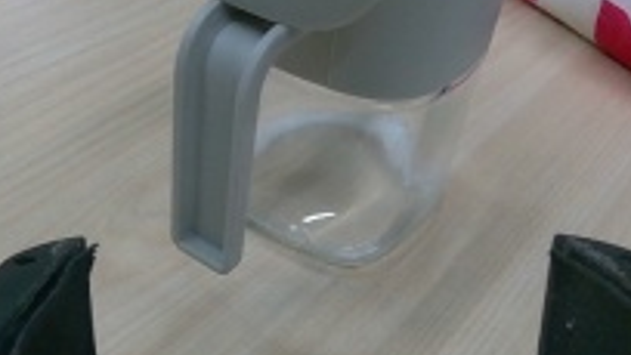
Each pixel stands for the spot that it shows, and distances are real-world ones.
the spot at pixel (437, 183) to the spot at pixel (440, 137) straight line: 3.0 cm
the spot at pixel (270, 149) depth: 26.8 cm
distance camera to the spot at pixel (382, 125): 28.7 cm
the spot at pixel (570, 177) depth estimate: 27.5 cm
the spot at pixel (440, 137) depth estimate: 28.1 cm
more distant of the spot at pixel (69, 23) / the spot at pixel (437, 183): The spot at pixel (69, 23)
